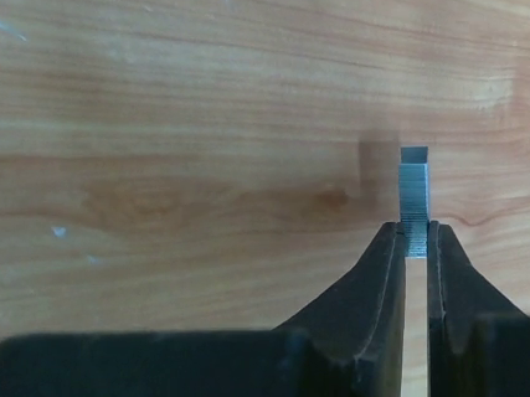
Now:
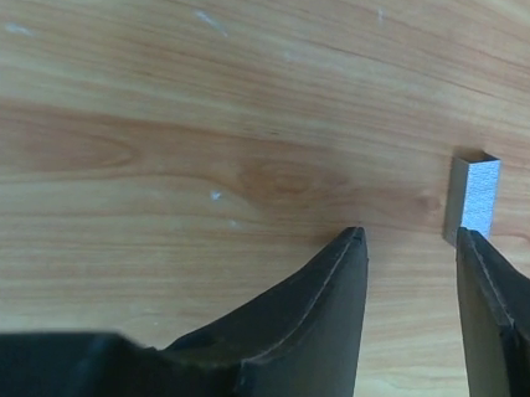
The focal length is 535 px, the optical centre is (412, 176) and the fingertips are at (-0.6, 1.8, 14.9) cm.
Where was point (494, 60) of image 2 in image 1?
[377, 28]
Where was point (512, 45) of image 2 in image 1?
[393, 9]
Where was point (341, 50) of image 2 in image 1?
[184, 39]
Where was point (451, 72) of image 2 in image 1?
[327, 48]
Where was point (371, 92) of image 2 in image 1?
[234, 83]
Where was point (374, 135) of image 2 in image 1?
[249, 132]
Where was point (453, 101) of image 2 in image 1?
[337, 80]
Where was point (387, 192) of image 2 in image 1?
[282, 194]
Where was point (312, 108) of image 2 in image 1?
[162, 112]
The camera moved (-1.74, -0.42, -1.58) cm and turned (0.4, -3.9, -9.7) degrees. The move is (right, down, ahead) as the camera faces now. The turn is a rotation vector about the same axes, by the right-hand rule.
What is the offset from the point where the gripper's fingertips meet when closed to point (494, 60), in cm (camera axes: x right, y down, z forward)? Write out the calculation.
Match in image 1: (377, 28)
Lens distortion: small
Corrected for the turn = (377, 28) rotated by (-0.4, 3.9, 9.7) degrees = (438, 31)
Disparity in x = 438 - 494 = -56 px
Pixels from centre = 438 - 412 = 26 px
Depth = (focal length * move right - pixels from centre * move ahead) / disparity = (535 * (-1.74) - 26 * (-1.58)) / (-56) = (-930.9 - (-41.08)) / (-56) = -889.82 / (-56) = 15.9 cm
Right of the camera = (x - centre x) * depth / focal length = (494 - 412) * 15.9 / 535 = 2.4 cm
Down from the camera = (y - centre y) * depth / focal length = (60 - 176) * 15.9 / 535 = -3.4 cm
Offset = (right, down, depth) - fingertips = (2.4, -3.4, 15.9) - (-0.6, 1.8, 14.9) = (3.0, -5.2, 1.0) cm
Between the fingers? no
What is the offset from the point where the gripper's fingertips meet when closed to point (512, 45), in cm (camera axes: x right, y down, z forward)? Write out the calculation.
Match in image 1: (393, 9)
Lens distortion: small
Corrected for the turn = (393, 9) rotated by (-0.4, 3.9, 9.7) degrees = (457, 15)
Disparity in x = 457 - 512 = -55 px
Pixels from centre = 457 - 412 = 45 px
Depth = (focal length * move right - pixels from centre * move ahead) / disparity = (535 * (-1.74) - 45 * (-1.58)) / (-55) = (-930.9 - (-71.1)) / (-55) = -859.8 / (-55) = 15.6 cm
Right of the camera = (x - centre x) * depth / focal length = (512 - 412) * 15.6 / 535 = 2.9 cm
Down from the camera = (y - centre y) * depth / focal length = (45 - 176) * 15.6 / 535 = -3.8 cm
Offset = (right, down, depth) - fingertips = (2.9, -3.8, 15.6) - (-0.6, 1.8, 14.9) = (3.5, -5.6, 0.7) cm
Between the fingers? no
